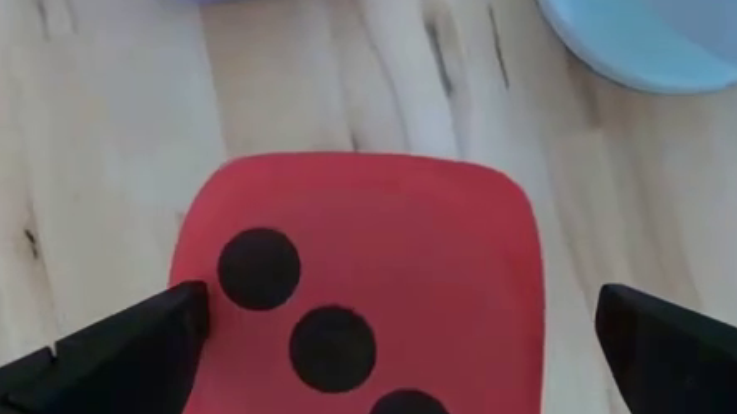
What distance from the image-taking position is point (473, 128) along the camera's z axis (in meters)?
0.193

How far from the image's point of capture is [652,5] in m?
0.138

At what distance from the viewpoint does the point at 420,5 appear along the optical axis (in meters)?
0.193

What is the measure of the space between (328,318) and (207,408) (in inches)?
1.19

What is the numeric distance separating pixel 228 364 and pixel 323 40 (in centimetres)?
12.4

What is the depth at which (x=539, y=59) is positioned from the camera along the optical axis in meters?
0.194

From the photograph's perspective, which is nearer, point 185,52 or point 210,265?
point 210,265

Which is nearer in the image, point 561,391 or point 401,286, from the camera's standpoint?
point 401,286

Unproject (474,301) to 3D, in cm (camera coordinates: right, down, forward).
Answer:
(2.1, 1.9, 10.8)

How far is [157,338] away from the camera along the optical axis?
8.4 centimetres

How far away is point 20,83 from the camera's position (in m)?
0.188

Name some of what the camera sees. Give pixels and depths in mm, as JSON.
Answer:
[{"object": "red die", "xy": [361, 328], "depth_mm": 107}]

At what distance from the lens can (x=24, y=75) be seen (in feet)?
0.616

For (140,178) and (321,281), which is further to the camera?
(140,178)

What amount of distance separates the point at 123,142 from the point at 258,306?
0.111m

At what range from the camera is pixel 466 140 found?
0.193m

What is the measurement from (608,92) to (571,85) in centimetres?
1.3

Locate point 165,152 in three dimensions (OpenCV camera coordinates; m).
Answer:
(-0.071, -0.019, 0.189)
